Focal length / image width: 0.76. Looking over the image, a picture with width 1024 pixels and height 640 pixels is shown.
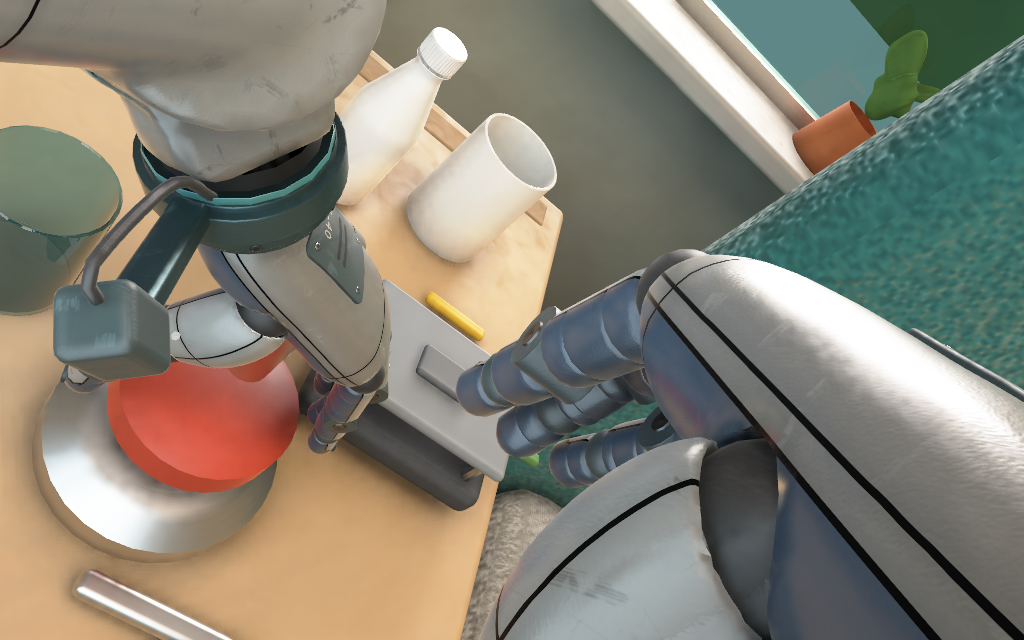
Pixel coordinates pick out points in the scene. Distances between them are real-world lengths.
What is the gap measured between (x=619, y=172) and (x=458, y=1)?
40.2cm

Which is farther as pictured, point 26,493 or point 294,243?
point 26,493

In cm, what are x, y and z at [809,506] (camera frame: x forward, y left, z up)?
(7.2, -2.7, -1.7)

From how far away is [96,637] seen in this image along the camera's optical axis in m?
0.376

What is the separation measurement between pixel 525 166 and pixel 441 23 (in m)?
0.715

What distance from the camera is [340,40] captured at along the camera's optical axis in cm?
19.9

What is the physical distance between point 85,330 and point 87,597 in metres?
0.263

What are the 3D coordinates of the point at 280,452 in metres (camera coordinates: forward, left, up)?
(0.397, 0.117, -0.067)

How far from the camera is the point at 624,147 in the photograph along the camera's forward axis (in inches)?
54.23

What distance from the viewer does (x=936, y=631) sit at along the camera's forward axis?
5.7cm

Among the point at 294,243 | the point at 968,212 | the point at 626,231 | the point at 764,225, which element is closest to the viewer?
the point at 294,243

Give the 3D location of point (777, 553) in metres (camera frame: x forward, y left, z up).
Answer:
(0.073, -0.025, -0.022)

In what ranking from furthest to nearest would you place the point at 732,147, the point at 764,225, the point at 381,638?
the point at 732,147
the point at 764,225
the point at 381,638

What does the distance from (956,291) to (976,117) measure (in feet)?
0.486

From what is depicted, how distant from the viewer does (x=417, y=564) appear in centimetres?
51.3

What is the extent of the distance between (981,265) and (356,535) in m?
0.535

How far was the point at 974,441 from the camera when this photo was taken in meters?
0.067

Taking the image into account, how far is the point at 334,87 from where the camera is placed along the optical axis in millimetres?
202

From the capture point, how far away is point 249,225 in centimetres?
23.8

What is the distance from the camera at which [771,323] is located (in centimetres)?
9.5

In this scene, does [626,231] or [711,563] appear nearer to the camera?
[711,563]

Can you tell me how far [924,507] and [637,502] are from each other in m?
0.028

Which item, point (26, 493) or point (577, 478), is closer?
point (577, 478)
